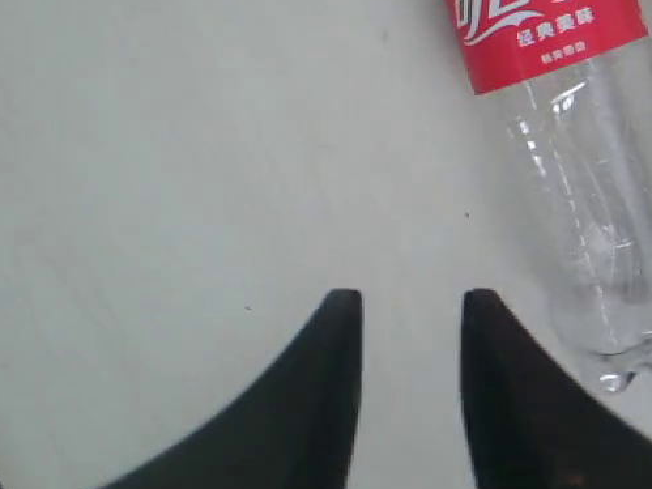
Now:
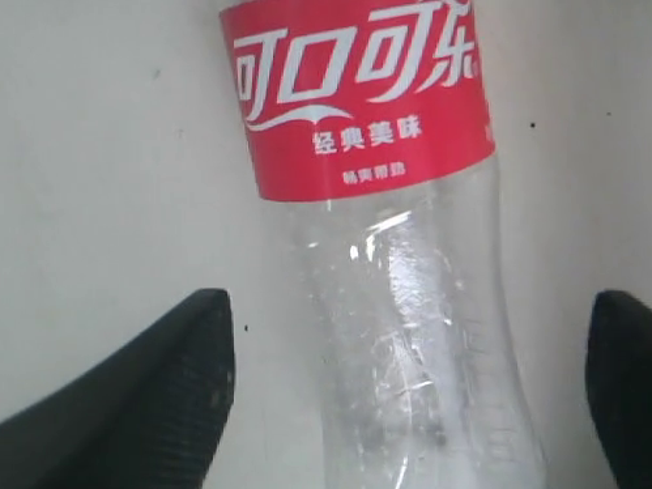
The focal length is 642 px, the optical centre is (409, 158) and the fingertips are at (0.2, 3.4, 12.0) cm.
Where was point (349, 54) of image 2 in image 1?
out of view
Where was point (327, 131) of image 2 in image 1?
[526, 29]
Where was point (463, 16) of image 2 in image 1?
out of view
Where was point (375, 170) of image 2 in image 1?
[564, 50]
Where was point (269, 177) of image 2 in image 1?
[486, 74]
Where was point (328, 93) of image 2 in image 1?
[524, 2]
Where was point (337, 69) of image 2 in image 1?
out of view
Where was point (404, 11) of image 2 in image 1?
out of view
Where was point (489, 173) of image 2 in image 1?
[647, 51]
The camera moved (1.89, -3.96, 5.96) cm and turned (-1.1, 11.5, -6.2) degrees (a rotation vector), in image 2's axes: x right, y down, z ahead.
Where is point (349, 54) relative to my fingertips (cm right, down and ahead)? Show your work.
In image 1: out of view, so can't triangulate
Depth by eye ≈ 13.6 cm
Right of the camera = (x - centre x) · depth / focal length = (349 - 409) · 13.6 / 642 = -1.3 cm
Down from the camera = (y - centre y) · depth / focal length = (54 - 158) · 13.6 / 642 = -2.2 cm
From the fingertips = (right, down, depth) - fingertips = (-1.3, -2.2, 13.6) - (0.2, 3.4, 12.0) = (-1.5, -5.6, 1.6) cm
Between the fingers? no
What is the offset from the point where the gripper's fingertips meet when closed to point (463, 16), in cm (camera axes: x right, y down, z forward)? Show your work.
In image 1: out of view, so can't triangulate
Depth by eye ≈ 15.1 cm
Right of the camera = (x - centre x) · depth / focal length = (463 - 409) · 15.1 / 642 = 1.3 cm
Down from the camera = (y - centre y) · depth / focal length = (16 - 158) · 15.1 / 642 = -3.3 cm
From the fingertips = (right, down, depth) - fingertips = (1.3, -3.3, 15.1) - (0.2, 3.4, 12.0) = (1.1, -6.7, 3.1) cm
Between the fingers? no
